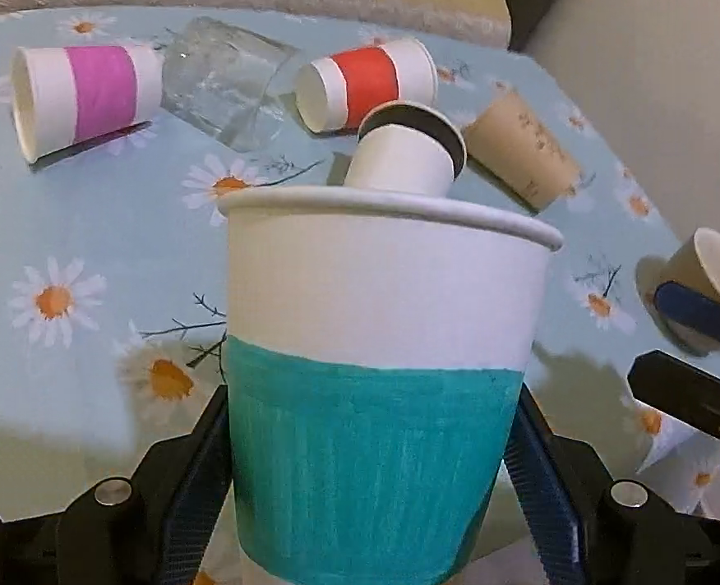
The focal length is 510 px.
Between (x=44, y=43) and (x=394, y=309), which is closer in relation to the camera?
(x=394, y=309)

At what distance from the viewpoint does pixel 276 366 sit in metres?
0.083

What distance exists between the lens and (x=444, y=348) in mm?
79

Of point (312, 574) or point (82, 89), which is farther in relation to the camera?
point (82, 89)

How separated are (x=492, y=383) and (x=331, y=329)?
3.0 cm

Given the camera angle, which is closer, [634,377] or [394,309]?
[394,309]

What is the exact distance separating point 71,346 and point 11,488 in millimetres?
78

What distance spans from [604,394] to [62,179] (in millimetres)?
377

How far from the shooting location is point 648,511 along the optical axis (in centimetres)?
6.8

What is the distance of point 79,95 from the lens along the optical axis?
246 mm

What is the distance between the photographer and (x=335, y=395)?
7.9cm

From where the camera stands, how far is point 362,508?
0.083 metres

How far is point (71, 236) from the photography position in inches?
9.93

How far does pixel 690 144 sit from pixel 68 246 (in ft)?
2.816

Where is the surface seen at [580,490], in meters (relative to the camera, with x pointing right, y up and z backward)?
(0.037, -0.034, -0.077)

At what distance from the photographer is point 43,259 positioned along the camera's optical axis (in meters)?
0.238

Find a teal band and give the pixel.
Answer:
(373,400)

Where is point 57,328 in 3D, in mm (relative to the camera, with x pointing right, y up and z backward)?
(-151, -19, -221)
